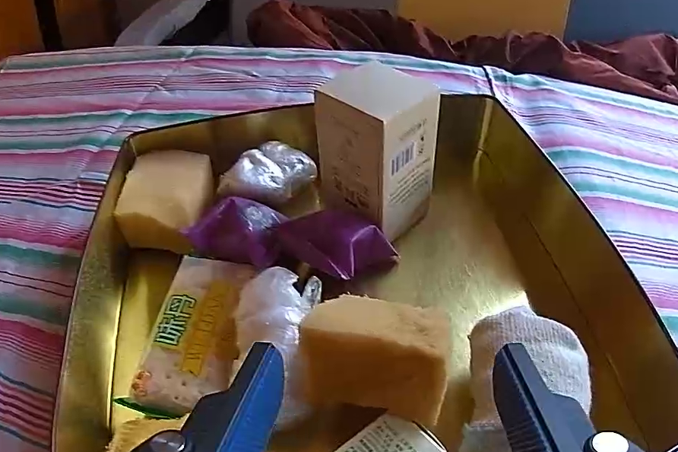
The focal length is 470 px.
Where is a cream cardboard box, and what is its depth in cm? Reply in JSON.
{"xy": [379, 149], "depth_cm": 23.6}
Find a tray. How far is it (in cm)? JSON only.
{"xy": [611, 275], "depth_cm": 23.2}
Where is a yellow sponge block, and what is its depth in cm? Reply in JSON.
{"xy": [372, 358], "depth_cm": 17.2}
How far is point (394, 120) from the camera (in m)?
0.23
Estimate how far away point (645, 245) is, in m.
0.31
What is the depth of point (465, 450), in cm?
17.8
